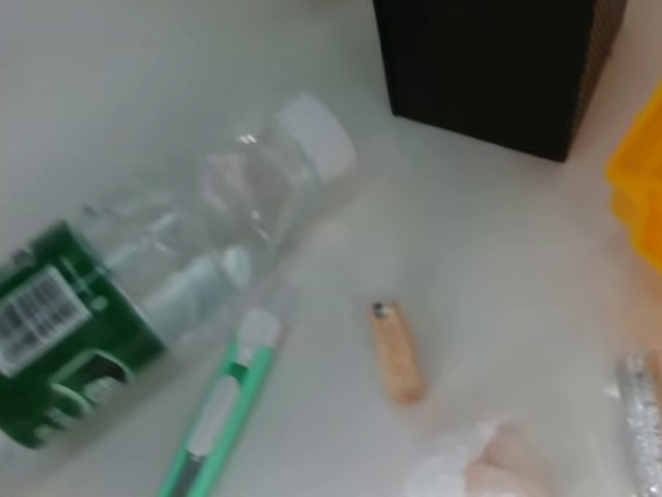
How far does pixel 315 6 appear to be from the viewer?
0.388 m

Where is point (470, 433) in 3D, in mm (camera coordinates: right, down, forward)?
(47, 62, 303)

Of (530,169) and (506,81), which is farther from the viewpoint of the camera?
(530,169)

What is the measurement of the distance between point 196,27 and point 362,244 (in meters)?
0.132

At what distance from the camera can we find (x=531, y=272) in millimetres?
323

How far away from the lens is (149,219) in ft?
0.974

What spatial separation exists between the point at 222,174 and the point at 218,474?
0.346ft

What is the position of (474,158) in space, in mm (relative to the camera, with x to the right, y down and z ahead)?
(56, -35, 345)

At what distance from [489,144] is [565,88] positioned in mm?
55

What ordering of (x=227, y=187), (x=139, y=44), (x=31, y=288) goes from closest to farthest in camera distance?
(x=31, y=288), (x=227, y=187), (x=139, y=44)

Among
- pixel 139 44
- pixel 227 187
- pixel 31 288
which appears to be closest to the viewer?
pixel 31 288

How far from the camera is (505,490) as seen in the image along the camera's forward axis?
11.42 inches

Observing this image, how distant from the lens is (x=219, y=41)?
387mm

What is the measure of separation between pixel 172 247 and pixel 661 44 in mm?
207

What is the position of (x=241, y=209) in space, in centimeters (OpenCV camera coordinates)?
(-3.2, -1.4, 31.7)

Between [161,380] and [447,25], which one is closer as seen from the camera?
[447,25]

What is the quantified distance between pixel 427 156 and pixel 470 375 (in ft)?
0.294

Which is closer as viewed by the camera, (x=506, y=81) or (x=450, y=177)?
(x=506, y=81)

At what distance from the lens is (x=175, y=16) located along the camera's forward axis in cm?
39.7

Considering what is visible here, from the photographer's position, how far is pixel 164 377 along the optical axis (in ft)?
1.071

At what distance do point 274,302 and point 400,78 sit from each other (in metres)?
0.096

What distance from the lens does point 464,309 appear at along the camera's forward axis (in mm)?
321

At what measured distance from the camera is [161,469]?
313 mm
